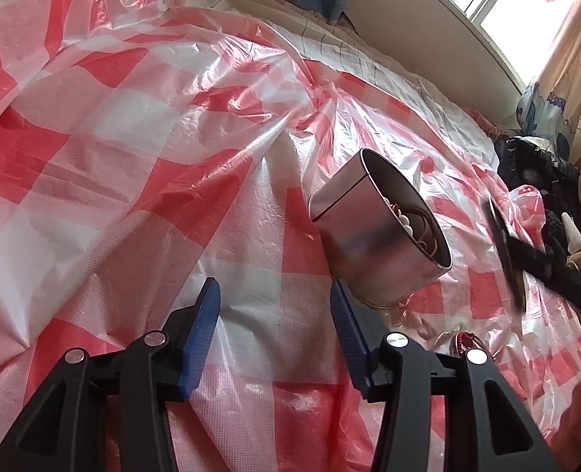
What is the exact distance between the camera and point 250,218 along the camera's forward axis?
14.2 centimetres

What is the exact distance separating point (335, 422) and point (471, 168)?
0.684 metres

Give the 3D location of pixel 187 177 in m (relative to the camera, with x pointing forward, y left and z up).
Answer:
(0.110, 0.043, 0.024)

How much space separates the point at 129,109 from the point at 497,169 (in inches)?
40.82

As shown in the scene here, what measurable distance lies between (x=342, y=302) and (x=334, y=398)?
5.1 centimetres

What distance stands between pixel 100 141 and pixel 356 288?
0.540ft

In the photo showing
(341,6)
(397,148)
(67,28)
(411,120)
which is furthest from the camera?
(341,6)

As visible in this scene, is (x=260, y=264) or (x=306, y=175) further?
(x=306, y=175)

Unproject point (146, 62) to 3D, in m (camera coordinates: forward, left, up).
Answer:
(0.166, 0.111, 0.133)

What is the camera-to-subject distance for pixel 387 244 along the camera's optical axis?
0.139 meters

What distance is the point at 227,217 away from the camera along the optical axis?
13.2cm

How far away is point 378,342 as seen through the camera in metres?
0.075

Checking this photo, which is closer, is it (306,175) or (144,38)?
(306,175)

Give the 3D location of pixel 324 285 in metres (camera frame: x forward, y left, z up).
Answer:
(0.149, -0.018, -0.026)

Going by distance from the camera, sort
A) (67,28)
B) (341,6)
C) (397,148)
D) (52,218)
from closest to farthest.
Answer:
(52,218) → (67,28) → (397,148) → (341,6)

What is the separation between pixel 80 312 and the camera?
77mm

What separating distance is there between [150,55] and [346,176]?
0.183 meters

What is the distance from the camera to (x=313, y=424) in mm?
98

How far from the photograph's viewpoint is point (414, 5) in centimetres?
72.4

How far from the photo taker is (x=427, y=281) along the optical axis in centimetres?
15.4

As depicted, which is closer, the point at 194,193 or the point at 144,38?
the point at 194,193

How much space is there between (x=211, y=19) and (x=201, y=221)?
0.381 m

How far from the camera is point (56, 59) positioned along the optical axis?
12.2cm
